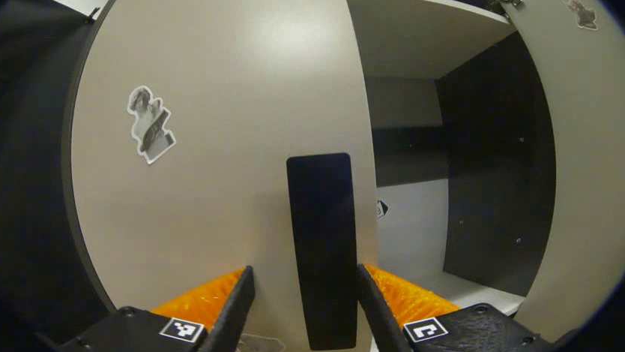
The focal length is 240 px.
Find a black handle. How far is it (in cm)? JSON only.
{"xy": [321, 251], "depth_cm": 13.2}
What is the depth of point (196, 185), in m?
0.148
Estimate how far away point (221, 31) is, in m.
0.150
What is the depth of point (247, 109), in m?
0.151
